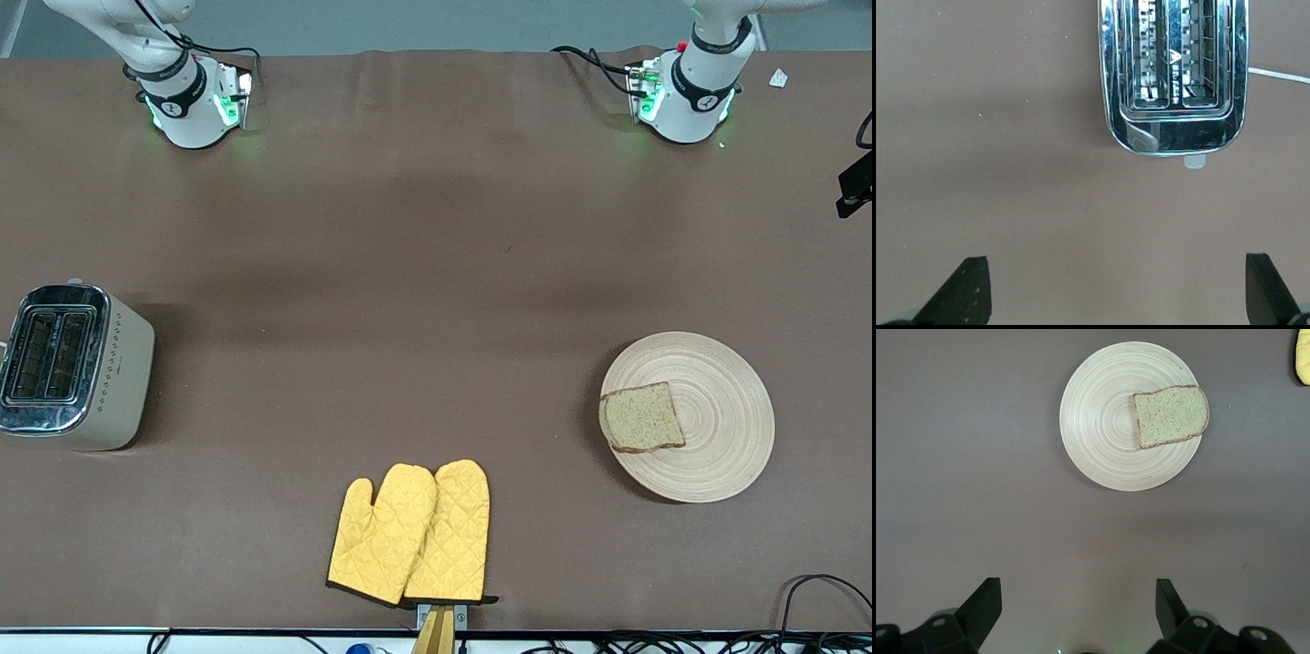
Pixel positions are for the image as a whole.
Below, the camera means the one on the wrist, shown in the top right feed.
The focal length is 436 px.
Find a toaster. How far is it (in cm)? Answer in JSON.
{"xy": [1172, 32], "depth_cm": 44.8}
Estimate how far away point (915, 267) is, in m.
0.682
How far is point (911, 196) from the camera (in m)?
0.661
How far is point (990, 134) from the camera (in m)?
0.646
